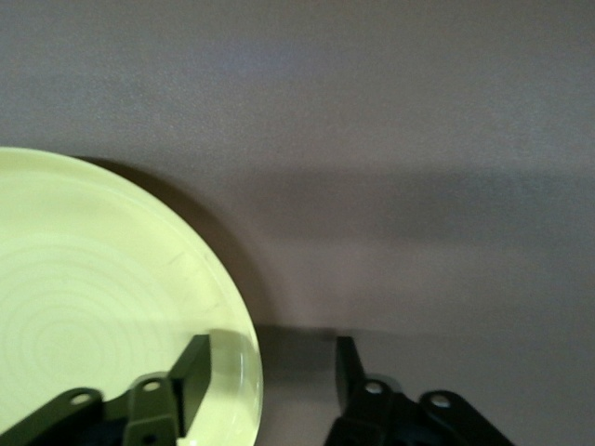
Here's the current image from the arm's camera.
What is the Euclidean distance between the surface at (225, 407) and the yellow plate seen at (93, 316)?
roughly 2.8 inches
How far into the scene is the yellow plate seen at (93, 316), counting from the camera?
Depth: 6.2 inches.
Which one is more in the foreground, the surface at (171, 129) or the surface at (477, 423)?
That would be the surface at (477, 423).
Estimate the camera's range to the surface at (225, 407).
About 6.4 inches.
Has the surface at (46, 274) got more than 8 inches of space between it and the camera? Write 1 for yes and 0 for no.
0
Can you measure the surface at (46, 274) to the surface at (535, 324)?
Roughly 8.5 inches in a straight line.
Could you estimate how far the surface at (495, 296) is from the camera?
It's roughly 6.2 inches from the lens.
